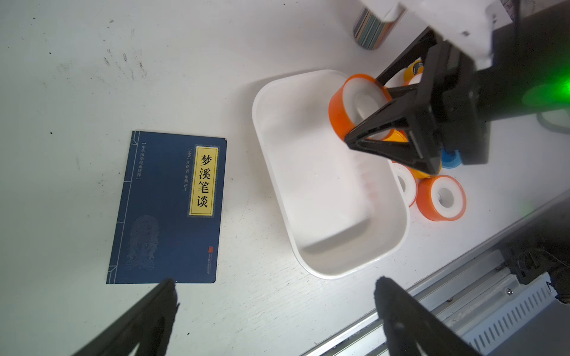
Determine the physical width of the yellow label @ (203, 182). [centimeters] 3.0 cm
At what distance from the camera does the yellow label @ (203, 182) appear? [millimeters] 277 mm
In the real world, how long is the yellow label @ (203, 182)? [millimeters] 91 mm
